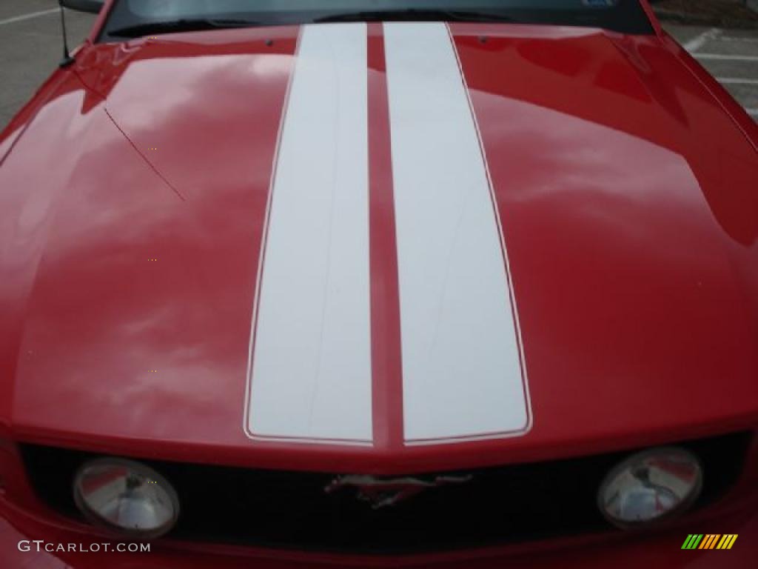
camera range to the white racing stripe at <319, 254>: 2.37 metres.
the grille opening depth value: 2.24 metres.
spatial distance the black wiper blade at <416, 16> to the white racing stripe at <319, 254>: 1.21 metres.
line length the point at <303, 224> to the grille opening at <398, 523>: 0.60 metres.
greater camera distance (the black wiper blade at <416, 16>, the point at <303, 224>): The black wiper blade at <416, 16>.
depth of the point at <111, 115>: 2.93 metres.
